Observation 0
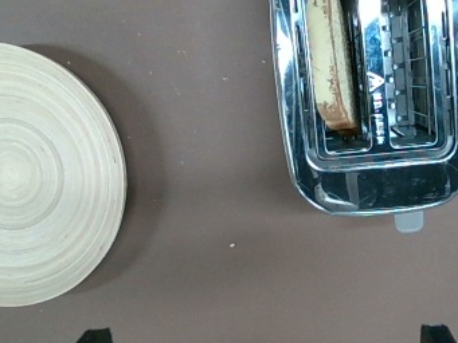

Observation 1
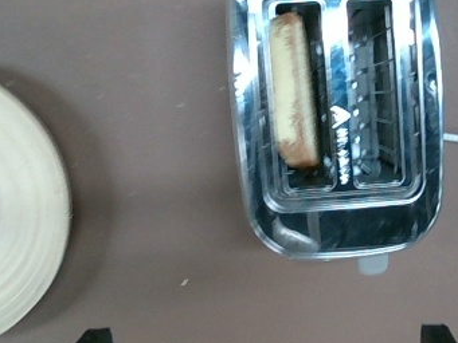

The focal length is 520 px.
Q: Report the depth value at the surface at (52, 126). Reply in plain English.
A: About 58.7 centimeters.
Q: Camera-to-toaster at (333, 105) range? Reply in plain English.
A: The depth is 37.1 centimeters.
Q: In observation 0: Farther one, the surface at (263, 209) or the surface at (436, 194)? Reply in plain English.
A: Looks like the surface at (263, 209).
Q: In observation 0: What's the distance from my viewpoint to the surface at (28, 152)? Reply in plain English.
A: About 64.1 centimeters from the camera.
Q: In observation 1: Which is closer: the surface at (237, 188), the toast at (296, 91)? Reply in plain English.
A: the toast at (296, 91)
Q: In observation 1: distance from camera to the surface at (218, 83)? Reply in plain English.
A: It's 56.0 centimeters away.
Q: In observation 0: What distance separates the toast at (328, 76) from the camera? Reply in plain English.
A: 39.0 centimeters, roughly.
